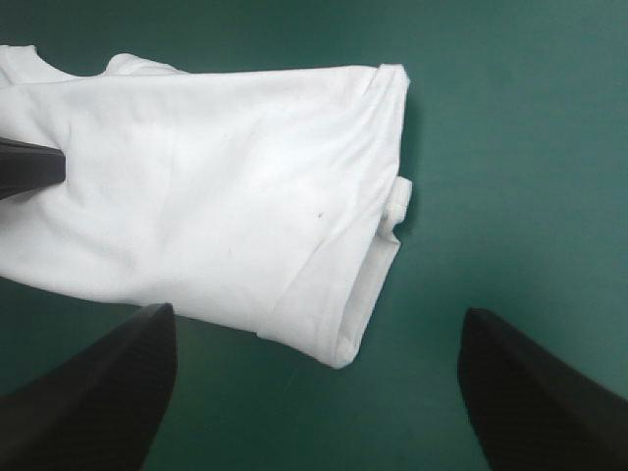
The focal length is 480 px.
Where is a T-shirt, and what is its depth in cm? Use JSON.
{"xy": [238, 198], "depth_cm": 28.7}
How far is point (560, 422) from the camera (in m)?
0.077
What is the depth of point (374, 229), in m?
0.278
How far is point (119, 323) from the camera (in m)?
0.333
